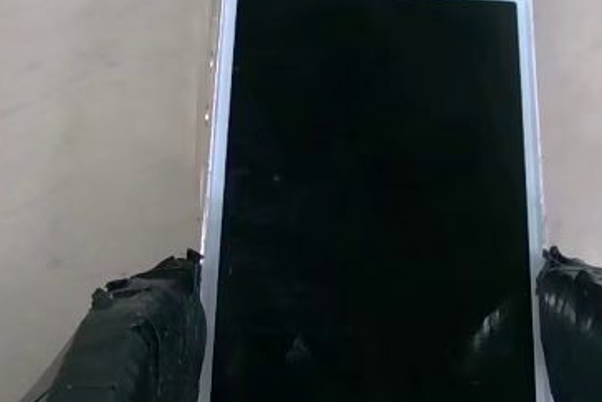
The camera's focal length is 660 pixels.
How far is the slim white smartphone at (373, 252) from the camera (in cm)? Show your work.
True size ≈ 5.2 cm
Edges: (205, 252), (541, 252)
Apparent size = 541 − 205 = 336 px
Distance from the camera = focal length × true size / apparent size = 660 × 5.2 / 336 = 10.2 cm
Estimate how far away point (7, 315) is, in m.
0.10
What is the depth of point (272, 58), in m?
0.11
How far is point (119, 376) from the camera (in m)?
0.07
